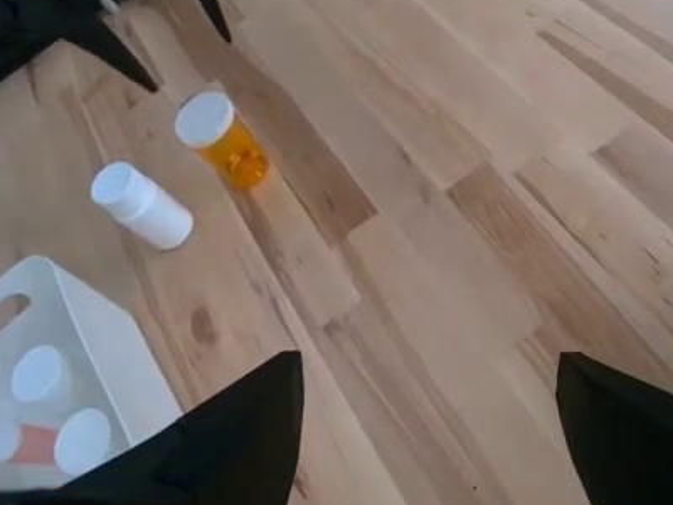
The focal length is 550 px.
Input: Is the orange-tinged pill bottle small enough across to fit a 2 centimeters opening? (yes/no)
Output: No
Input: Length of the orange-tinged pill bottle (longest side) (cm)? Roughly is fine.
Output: About 8 centimeters
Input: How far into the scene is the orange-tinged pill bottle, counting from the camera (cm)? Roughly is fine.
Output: About 38 centimeters
